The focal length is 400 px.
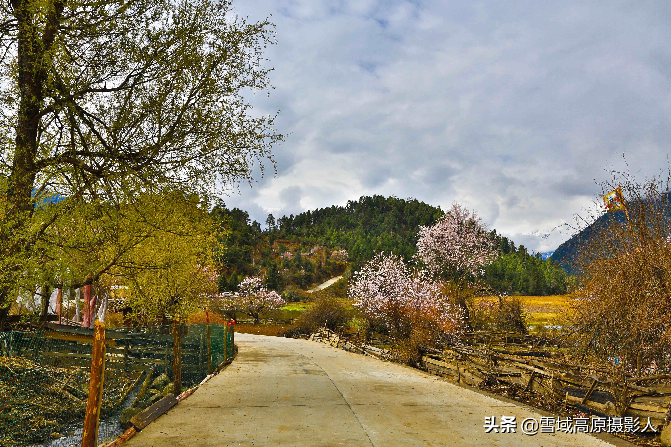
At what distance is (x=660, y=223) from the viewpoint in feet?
22.5

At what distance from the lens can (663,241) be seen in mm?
6695

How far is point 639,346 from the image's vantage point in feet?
21.1

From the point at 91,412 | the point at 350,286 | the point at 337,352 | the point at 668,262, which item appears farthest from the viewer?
the point at 350,286

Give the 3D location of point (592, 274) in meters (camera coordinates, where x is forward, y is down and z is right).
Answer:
(7.70, 0.99, 4.96)

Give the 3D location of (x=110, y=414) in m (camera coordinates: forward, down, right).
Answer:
(7.86, 3.77, -4.43)

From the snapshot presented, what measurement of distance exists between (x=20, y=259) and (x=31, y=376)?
6.23ft

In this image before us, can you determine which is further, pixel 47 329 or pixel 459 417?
pixel 47 329

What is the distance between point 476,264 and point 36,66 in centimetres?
3263

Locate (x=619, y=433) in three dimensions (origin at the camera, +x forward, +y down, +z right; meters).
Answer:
(6.09, 3.20, 4.35)

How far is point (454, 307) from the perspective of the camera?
20.8 meters

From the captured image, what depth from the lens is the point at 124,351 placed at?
783 cm

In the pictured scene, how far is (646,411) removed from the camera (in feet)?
20.2

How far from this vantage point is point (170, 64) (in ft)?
21.9

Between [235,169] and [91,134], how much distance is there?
2.54 m

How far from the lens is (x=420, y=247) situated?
3697 centimetres

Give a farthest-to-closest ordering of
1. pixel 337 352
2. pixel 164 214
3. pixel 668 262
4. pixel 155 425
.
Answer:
pixel 337 352
pixel 164 214
pixel 668 262
pixel 155 425

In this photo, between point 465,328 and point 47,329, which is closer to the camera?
point 47,329

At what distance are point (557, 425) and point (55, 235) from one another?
326 inches

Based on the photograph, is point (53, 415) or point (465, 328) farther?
point (465, 328)

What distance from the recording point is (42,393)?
6527 mm

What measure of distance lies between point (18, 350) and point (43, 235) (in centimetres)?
229

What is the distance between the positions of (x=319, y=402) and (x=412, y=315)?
11.2 m
